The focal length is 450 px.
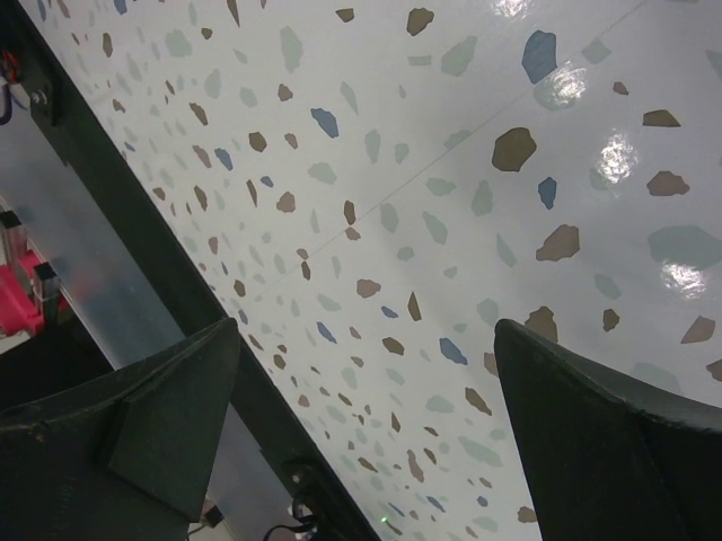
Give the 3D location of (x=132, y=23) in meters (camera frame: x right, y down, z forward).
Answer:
(-0.156, -0.167, 0.287)

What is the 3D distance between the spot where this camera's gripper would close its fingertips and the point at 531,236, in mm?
79

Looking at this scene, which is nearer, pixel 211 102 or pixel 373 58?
pixel 373 58

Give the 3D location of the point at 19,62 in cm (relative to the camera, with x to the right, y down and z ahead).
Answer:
(-33.1, -20.3, 41.5)

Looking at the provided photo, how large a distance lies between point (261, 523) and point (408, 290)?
57.0cm

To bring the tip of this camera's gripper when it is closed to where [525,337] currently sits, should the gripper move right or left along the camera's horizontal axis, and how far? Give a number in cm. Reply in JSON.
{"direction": "right", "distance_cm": 4.5}

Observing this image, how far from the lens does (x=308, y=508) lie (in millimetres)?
453

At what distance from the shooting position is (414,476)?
0.32m

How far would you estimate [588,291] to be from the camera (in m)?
0.17

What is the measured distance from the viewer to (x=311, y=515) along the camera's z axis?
0.45m

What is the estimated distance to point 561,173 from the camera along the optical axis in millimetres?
158

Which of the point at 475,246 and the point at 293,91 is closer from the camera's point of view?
the point at 475,246

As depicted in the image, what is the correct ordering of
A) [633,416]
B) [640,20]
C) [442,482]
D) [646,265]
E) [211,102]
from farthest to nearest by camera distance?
[442,482] > [211,102] > [646,265] > [640,20] > [633,416]

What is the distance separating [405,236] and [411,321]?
53 mm

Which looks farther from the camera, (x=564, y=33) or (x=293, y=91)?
(x=293, y=91)

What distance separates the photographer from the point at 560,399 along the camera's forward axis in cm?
10.0

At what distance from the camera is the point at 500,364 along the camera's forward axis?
14.6 centimetres

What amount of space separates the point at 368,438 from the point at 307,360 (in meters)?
0.08

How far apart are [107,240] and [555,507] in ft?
1.77

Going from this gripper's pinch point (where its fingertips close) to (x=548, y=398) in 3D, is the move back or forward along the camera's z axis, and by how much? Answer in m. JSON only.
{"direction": "back", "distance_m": 0.043}

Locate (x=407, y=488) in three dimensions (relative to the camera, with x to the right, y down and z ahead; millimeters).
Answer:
(29, 160, 335)

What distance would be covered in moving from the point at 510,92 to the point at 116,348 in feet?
2.49

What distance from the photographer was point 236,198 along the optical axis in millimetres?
304

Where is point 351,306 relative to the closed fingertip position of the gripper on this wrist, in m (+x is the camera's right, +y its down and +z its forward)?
(-0.010, 0.000, 0.125)

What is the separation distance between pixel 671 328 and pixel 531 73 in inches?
4.06

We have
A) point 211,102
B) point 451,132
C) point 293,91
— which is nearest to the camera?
point 451,132

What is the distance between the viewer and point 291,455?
0.45 m
